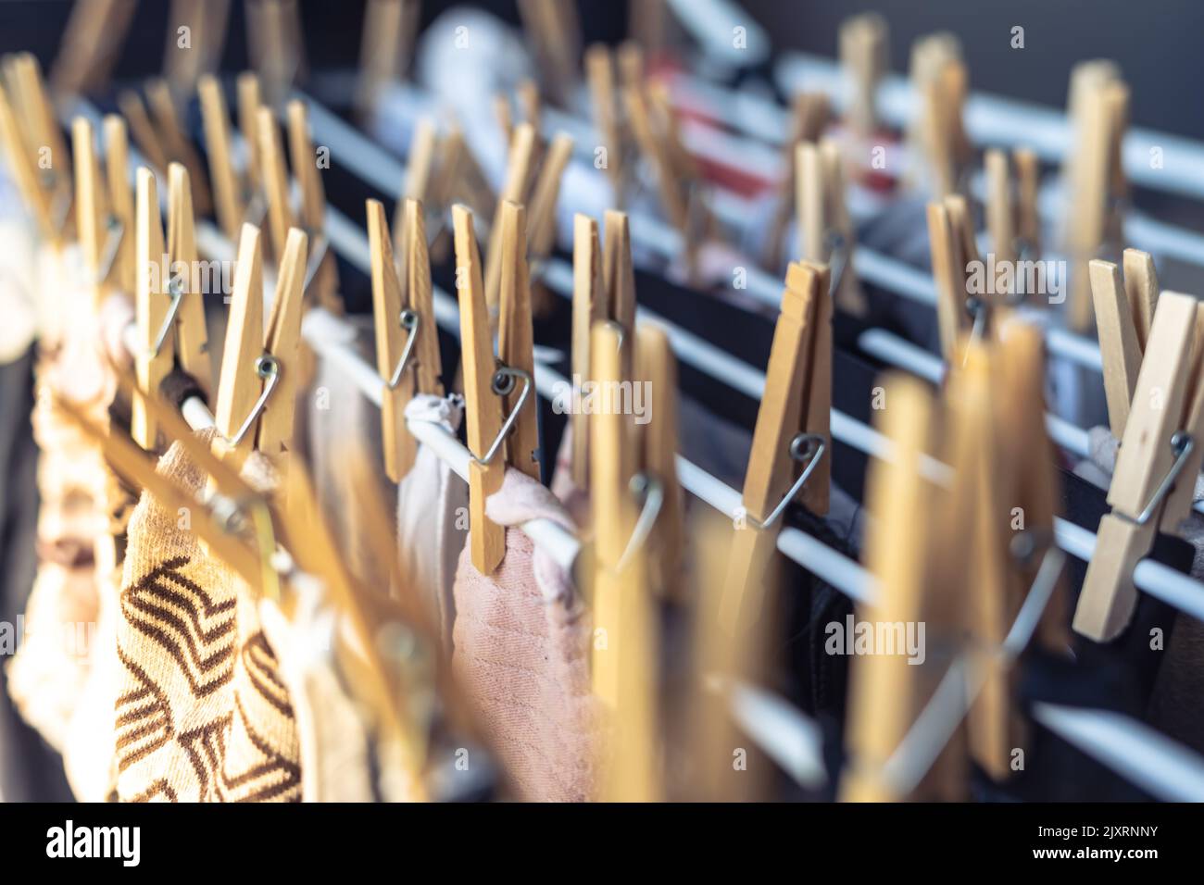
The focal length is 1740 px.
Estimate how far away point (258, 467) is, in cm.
33.6
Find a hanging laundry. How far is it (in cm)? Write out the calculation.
Position in the image: (195, 669)
Edges: (163, 456), (220, 800)
Apparent size = sqrt((220 - 163)**2 + (800 - 456)**2) = 349 px
Actual size ~ 6.6 cm
Depth = focal length * actual size / apparent size = 1740 * 6.6 / 349 = 32.9 cm
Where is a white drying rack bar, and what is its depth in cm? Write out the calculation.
Position in the image: (669, 236)
Edges: (313, 128), (1096, 344)
Apparent size = sqrt((1096 - 313)**2 + (344 - 128)**2) = 812 px
Actual size ~ 21.9 cm
Depth = focal length * actual size / apparent size = 1740 * 21.9 / 812 = 46.9 cm
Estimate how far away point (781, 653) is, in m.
0.34
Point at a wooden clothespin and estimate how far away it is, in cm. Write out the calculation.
Position in the image: (621, 592)
Edges: (603, 321), (633, 799)
Apparent size = sqrt((633 - 603)**2 + (799 - 321)**2) = 479 px
Actual size ~ 8.4 cm
Depth = focal length * actual size / apparent size = 1740 * 8.4 / 479 = 30.5 cm
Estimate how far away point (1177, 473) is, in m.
0.31
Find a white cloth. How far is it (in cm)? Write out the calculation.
Position in the image: (433, 517)
Edges: (432, 396), (445, 652)
Apparent size = sqrt((445 - 432)**2 + (652 - 396)**2) = 256 px
Actual size ~ 5.2 cm
Depth = focal length * actual size / apparent size = 1740 * 5.2 / 256 = 35.3 cm
